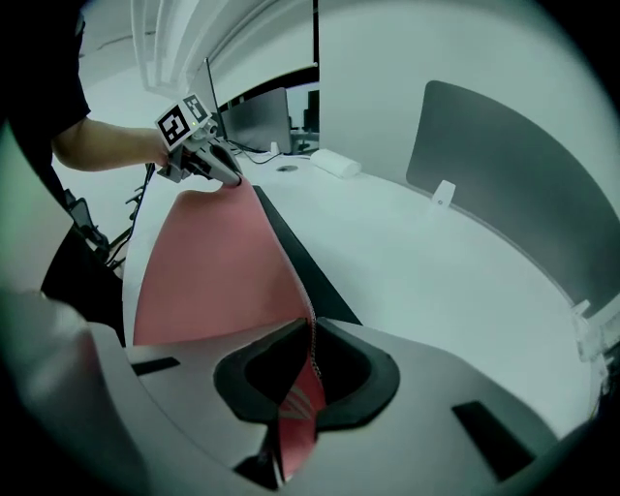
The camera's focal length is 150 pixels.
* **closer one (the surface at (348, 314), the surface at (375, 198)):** surface at (348, 314)
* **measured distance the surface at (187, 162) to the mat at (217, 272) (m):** 0.236
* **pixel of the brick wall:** Not in view
